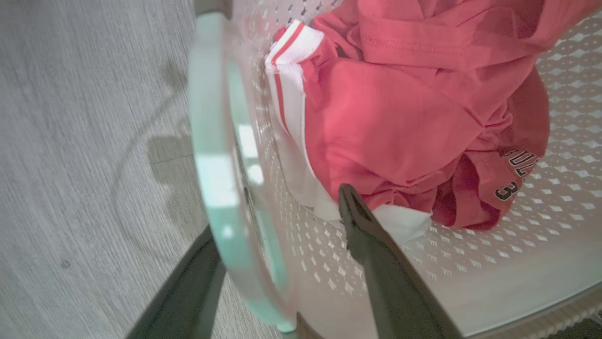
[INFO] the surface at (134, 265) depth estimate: 24.3 cm
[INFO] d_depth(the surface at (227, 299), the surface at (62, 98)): 6.6 cm
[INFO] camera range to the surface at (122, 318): 25.6 cm
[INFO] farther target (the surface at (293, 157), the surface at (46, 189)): the surface at (46, 189)
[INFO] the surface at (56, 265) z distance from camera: 23.2 cm
